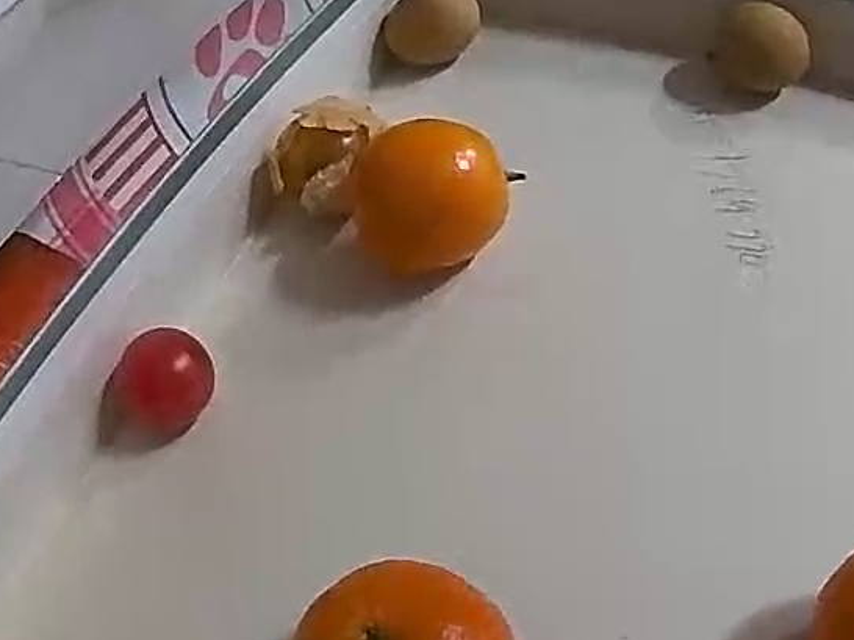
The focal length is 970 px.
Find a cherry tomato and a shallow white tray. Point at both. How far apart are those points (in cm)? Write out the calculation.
Cherry tomato: at (163, 374), depth ≈ 19.6 cm
Shallow white tray: at (737, 346), depth ≈ 20.5 cm
Difference in the image plane ≈ 12.3 cm
Depth difference = 20.5 - 19.6 = 0.9 cm
Distance = sqrt(difference in the image plane^2 + depth difference^2) = sqrt(12.3^2 + 0.9^2) = 12.3 cm
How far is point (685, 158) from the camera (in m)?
0.24
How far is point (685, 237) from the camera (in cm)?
22.5
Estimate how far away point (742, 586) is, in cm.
17.4
